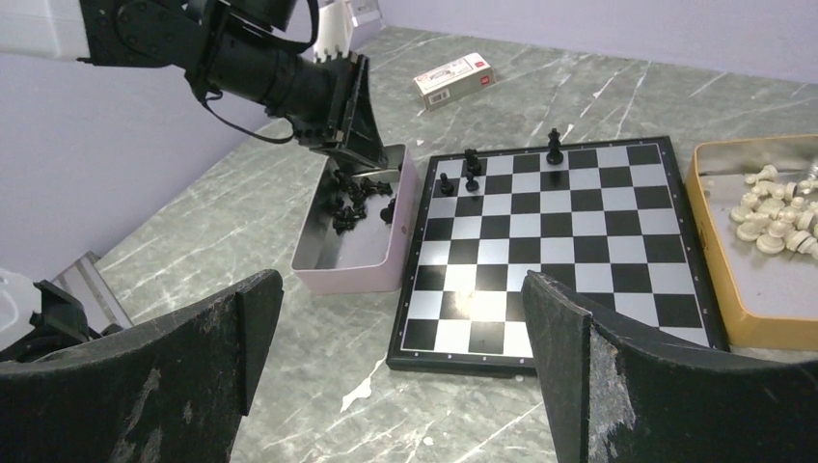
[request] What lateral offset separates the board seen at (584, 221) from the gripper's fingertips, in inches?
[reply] 7.0 inches right.
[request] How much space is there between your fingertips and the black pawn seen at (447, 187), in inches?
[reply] 14.4 inches.
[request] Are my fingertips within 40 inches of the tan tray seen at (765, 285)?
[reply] Yes.
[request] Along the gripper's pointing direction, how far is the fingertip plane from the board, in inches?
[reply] 8.0 inches.
